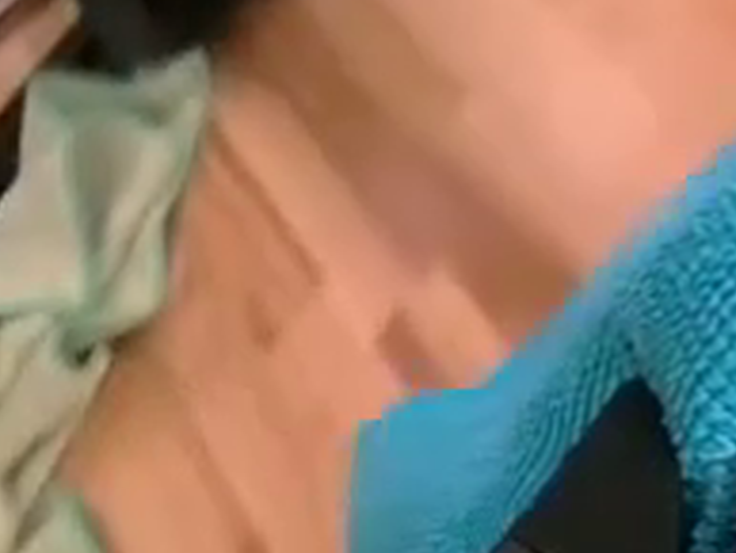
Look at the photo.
Input: Estimate depth: pixel (x=51, y=364).
(A) 24.0 in
(B) 88.0 in
(C) 45.9 in
(D) 168.6 in
Output: (A) 24.0 in
Input: Estimate depth: pixel (x=451, y=123).
(A) 21.0 in
(B) 58.2 in
(C) 29.5 in
(D) 41.4 in
Output: (A) 21.0 in
Input: Estimate depth: pixel (x=291, y=24).
(A) 13.5 in
(B) 24.5 in
Output: (B) 24.5 in
